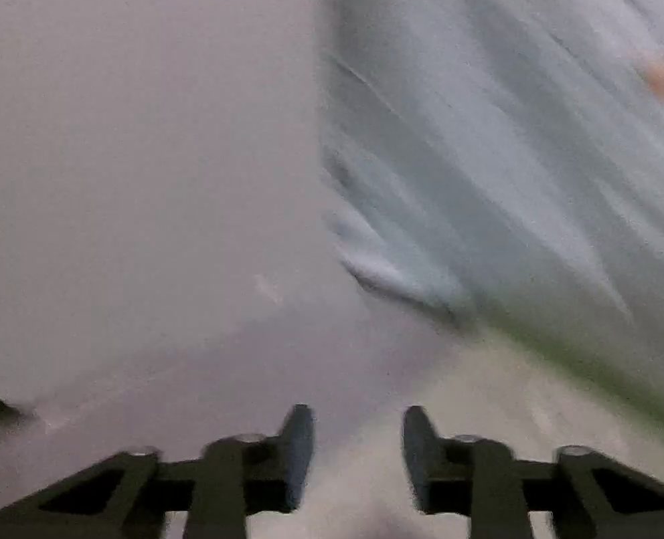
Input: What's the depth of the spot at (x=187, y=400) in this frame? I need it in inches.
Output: 13.5in
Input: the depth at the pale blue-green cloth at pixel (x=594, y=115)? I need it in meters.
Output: 0.320m
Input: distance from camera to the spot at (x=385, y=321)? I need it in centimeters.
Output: 43.1cm
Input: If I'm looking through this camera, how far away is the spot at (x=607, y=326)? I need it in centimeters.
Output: 39.3cm
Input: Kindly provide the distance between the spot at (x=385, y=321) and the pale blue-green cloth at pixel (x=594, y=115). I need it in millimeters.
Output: 243mm
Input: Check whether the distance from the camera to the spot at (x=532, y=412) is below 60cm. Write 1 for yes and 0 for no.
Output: 1
